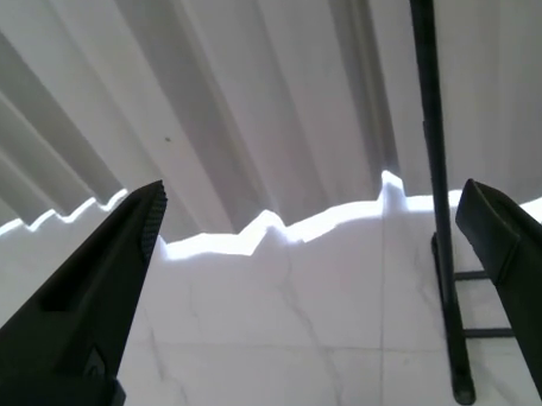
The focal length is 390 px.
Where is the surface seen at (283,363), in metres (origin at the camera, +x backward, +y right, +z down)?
(-0.857, 0.029, 0.363)

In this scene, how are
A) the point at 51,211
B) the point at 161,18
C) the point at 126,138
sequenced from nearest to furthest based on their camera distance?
the point at 161,18
the point at 126,138
the point at 51,211

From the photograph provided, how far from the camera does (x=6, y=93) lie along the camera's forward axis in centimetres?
116.9

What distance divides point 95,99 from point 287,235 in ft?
2.055

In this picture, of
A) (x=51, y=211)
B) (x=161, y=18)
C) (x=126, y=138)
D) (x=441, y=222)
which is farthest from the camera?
(x=51, y=211)

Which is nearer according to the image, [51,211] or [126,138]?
[126,138]

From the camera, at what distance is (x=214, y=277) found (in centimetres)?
108.6

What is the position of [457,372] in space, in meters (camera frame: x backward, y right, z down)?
(-0.710, 0.353, 0.322)

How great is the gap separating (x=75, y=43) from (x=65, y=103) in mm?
182

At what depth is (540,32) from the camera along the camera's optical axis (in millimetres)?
720

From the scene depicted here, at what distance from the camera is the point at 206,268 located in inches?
43.88

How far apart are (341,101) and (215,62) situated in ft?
1.003

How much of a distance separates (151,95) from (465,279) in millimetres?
866

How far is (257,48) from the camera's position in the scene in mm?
842

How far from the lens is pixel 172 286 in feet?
3.648

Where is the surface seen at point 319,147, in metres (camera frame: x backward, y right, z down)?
(-1.002, 0.127, -0.143)

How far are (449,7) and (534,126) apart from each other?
1.118 ft

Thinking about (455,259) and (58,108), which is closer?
(455,259)

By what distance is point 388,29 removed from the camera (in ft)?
2.576

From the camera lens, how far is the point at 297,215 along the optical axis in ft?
3.688

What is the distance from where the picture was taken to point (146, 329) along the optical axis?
41.05 inches

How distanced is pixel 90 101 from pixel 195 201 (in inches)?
15.33

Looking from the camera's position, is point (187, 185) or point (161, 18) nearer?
point (161, 18)
